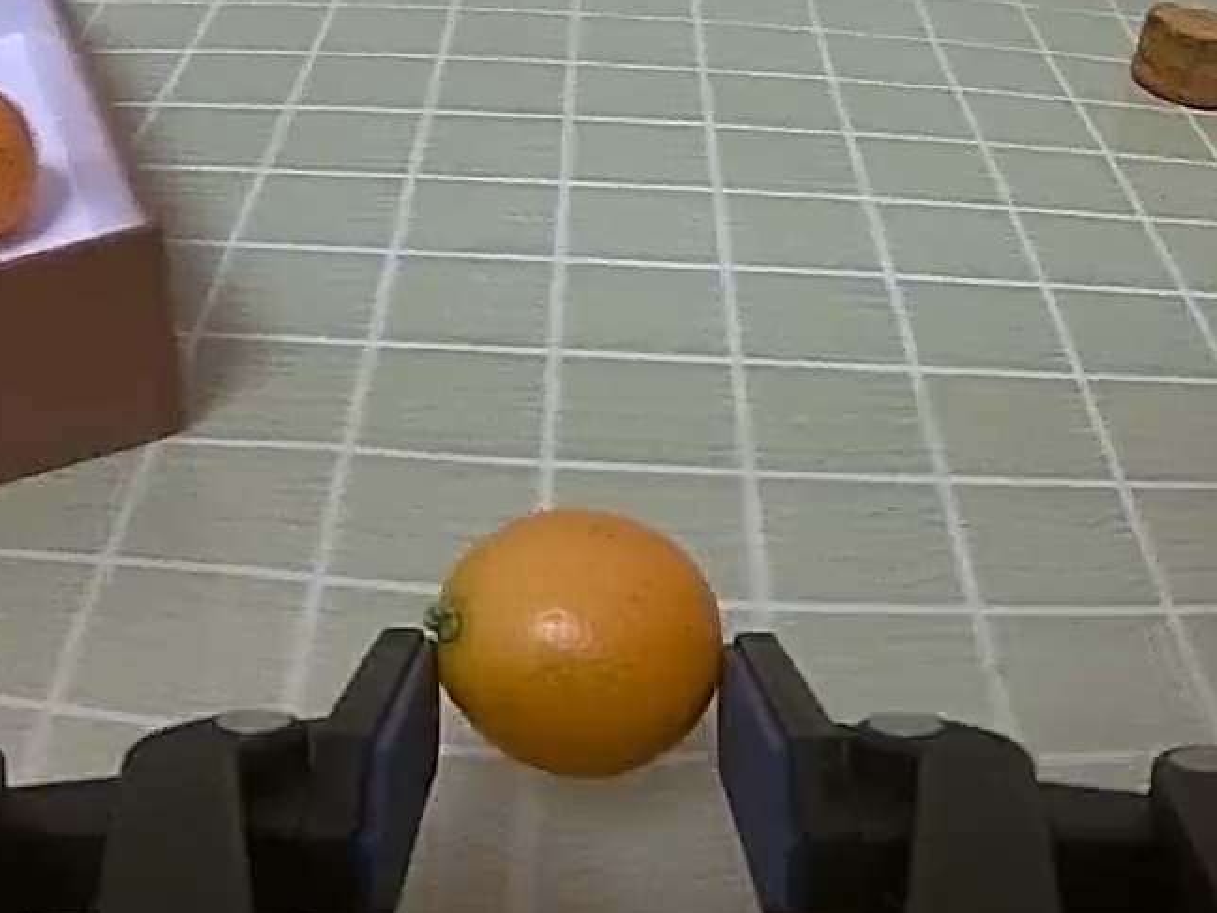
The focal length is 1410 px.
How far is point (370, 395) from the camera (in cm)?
27.1
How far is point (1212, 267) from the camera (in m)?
0.326
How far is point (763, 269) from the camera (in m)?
0.314
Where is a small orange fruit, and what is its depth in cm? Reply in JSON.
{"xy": [581, 632], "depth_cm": 14.5}
